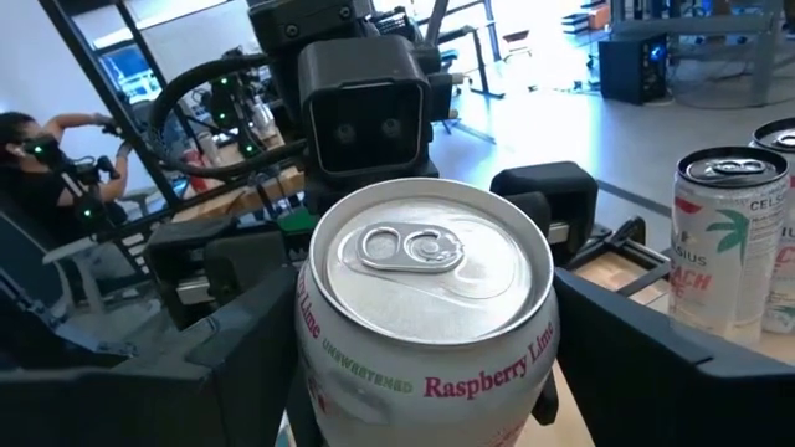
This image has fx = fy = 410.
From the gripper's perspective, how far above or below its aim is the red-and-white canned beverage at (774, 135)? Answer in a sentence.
In the wrist view, the vertical jog that puts the tool tip in line with the red-and-white canned beverage at (774, 135) is 1.6 cm up.
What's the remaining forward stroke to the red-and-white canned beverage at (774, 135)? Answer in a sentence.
The fingertips would draw level with the red-and-white canned beverage at (774, 135) after a forward move of 17.2 cm.
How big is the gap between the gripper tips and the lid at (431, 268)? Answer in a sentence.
Distance from the claw tips to the lid at (431, 268) is estimated at 2.5 cm.
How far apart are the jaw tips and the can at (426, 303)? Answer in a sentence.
The straight-line distance between the gripper tips and the can at (426, 303) is 2.9 cm.
